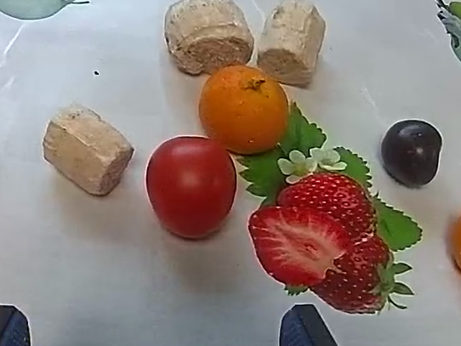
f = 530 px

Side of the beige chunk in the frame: left.
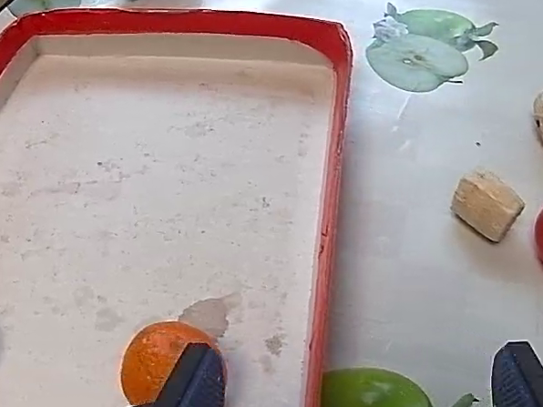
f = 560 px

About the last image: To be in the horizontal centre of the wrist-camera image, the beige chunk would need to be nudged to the left.
